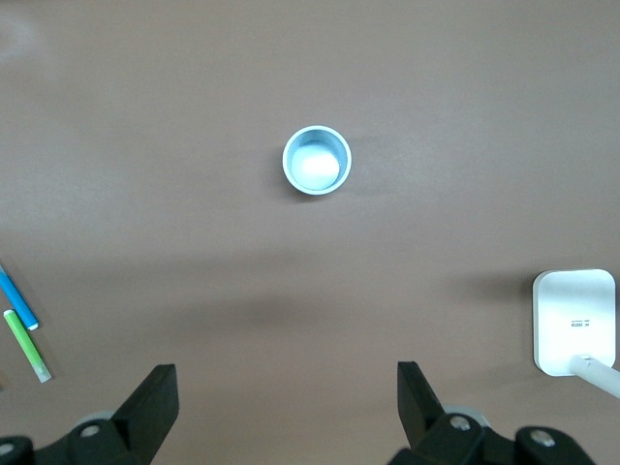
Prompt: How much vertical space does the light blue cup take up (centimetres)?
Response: 7.5 centimetres

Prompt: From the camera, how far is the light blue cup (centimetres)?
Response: 57.4 centimetres

